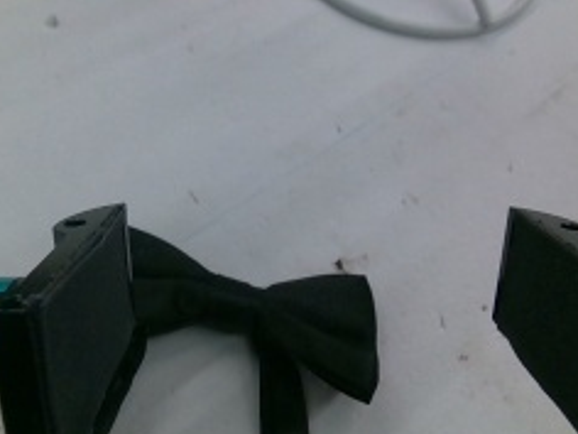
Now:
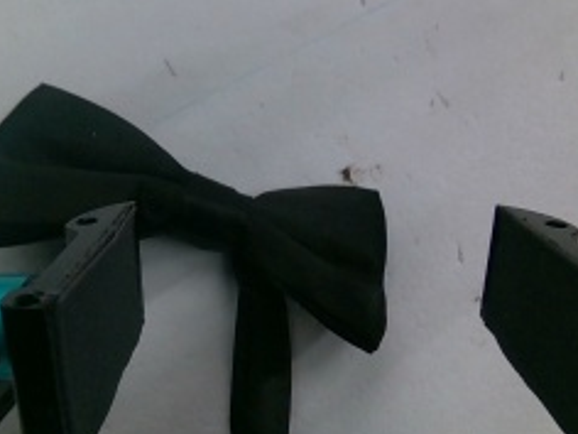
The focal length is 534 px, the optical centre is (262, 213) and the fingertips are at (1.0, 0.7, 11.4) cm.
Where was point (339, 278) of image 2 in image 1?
[338, 345]
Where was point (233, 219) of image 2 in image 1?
[250, 306]
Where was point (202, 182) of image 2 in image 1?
[223, 281]
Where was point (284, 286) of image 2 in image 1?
[297, 356]
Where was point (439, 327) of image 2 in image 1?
[433, 384]
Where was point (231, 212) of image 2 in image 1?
[247, 301]
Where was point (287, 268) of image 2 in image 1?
[295, 340]
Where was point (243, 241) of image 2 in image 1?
[258, 323]
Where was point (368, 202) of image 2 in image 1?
[358, 284]
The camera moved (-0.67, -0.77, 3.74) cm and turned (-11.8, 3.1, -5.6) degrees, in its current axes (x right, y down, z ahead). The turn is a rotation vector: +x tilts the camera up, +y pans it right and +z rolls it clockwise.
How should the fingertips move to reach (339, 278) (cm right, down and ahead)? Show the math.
In image 1: (338, 345)
Lens distortion: small
Without the rotation = (338, 345) rotated by (11.8, -3.1, 5.6) degrees = (299, 237)
Parallax in y = 237 - 278 = -41 px
Pixels from centre = 237 - 213 = 24 px
Depth = (focal length · move down - pixels from centre · move ahead) / parallax = (534 · (-0.77) - 24 · 3.74) / (-41) = (-411.18 - 89.76) / (-41) = -500.94 / (-41) = 12.2 cm
Right of the camera = (x - centre x) · depth / focal length = (339 - 262) · 12.2 / 534 = 1.8 cm
Down from the camera = (y - centre y) · depth / focal length = (278 - 213) · 12.2 / 534 = 1.5 cm
Offset = (right, down, depth) - fingertips = (1.8, 1.5, 12.2) - (1.0, 0.7, 11.4) = (0.8, 0.8, 0.8) cm
Would closing now pinch that exact spot? maybe
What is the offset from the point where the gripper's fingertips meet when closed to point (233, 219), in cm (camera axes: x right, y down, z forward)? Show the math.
In image 1: (250, 306)
Lens distortion: small
Without the rotation = (250, 306) rotated by (11.8, -3.1, 5.6) degrees = (218, 192)
Parallax in y = 192 - 219 = -27 px
Pixels from centre = 192 - 213 = -21 px
Depth = (focal length · move down - pixels from centre · move ahead) / parallax = (534 · (-0.77) - (-21) · 3.74) / (-27) = (-411.18 - (-78.54)) / (-27) = -332.64 / (-27) = 12.3 cm
Right of the camera = (x - centre x) · depth / focal length = (233 - 262) · 12.3 / 534 = -0.7 cm
Down from the camera = (y - centre y) · depth / focal length = (219 - 213) · 12.3 / 534 = 0.1 cm
Offset = (right, down, depth) - fingertips = (-0.7, 0.1, 12.3) - (1.0, 0.7, 11.4) = (-1.7, -0.6, 0.9) cm
Would closing now pinch that exact spot? maybe
